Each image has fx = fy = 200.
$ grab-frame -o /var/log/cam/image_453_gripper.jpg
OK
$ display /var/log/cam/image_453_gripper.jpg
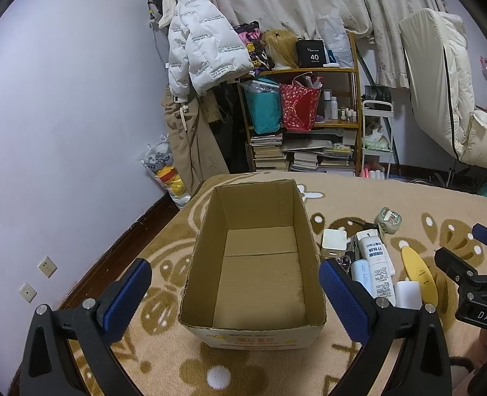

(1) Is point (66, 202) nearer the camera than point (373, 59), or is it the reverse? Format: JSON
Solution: {"answer": "point (66, 202)"}
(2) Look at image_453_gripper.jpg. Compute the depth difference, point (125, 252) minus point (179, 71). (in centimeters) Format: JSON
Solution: {"answer_cm": 24.3}
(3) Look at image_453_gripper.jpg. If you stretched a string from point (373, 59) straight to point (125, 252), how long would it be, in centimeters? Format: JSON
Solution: {"answer_cm": 198.6}
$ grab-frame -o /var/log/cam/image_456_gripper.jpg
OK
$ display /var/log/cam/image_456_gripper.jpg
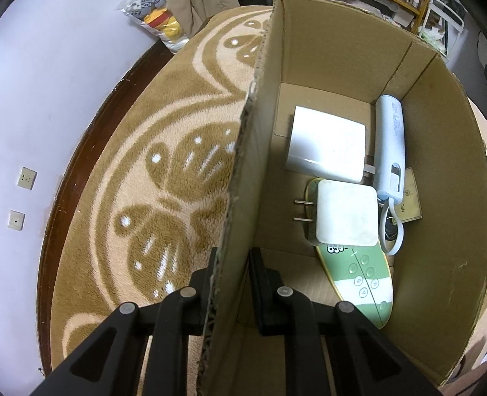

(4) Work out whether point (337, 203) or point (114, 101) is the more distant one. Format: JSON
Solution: {"answer": "point (114, 101)"}
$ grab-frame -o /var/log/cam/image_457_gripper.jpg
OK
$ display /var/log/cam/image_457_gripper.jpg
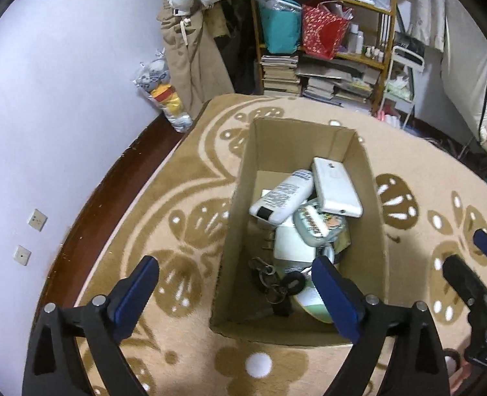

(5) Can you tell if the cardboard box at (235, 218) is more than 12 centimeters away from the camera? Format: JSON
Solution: {"answer": true}
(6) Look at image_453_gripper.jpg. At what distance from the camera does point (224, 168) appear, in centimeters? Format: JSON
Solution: {"answer_cm": 121.7}
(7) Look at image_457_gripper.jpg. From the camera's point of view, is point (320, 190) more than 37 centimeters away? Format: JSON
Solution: {"answer": false}
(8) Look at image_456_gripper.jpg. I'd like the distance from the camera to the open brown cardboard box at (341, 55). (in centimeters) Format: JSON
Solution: {"answer_cm": 12.4}
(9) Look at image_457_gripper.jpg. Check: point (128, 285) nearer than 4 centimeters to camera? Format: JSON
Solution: {"answer": false}
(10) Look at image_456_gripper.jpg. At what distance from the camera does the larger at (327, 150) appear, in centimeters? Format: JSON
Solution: {"answer_cm": 13.2}
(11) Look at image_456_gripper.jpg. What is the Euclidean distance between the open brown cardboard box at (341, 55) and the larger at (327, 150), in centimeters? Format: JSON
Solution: {"answer_cm": 9.1}
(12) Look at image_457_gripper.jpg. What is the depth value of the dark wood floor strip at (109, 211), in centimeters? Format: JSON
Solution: {"answer_cm": 89.7}
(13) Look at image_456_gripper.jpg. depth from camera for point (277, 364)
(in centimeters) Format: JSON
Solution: {"answer_cm": 12.2}
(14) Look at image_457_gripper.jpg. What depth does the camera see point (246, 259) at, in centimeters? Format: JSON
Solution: {"answer_cm": 25.0}
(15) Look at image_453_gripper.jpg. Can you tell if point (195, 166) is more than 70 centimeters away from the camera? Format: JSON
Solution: {"answer": true}
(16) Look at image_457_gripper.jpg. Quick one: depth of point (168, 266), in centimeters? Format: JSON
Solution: {"answer_cm": 26.5}
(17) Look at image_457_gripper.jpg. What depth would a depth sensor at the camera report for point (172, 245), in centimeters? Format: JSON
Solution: {"answer_cm": 28.3}
